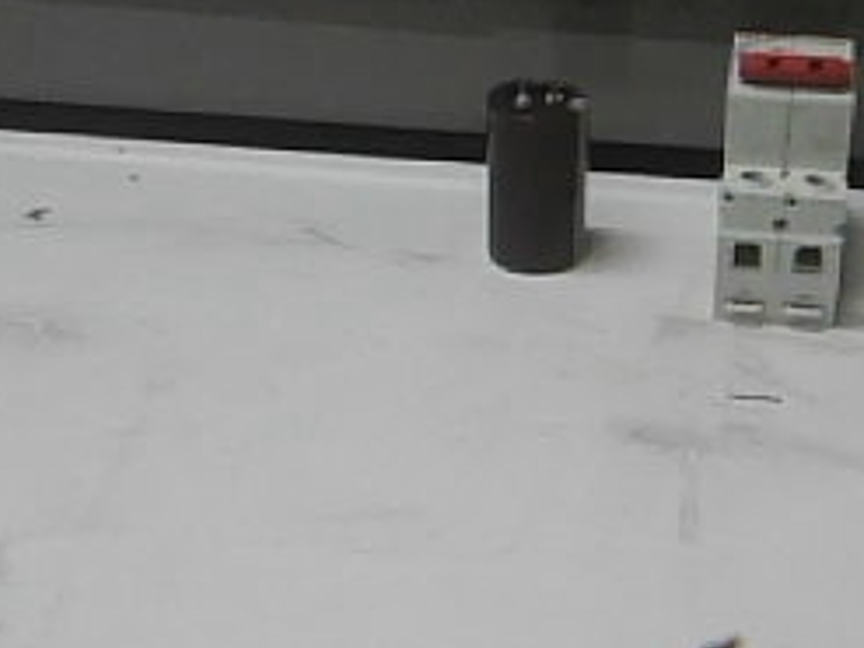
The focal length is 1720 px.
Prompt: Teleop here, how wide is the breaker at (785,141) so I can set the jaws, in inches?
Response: About 1.3 in.

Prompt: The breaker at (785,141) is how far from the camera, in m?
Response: I'd estimate 0.483 m.

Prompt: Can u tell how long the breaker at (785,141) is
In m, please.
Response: I'd say 0.081 m.

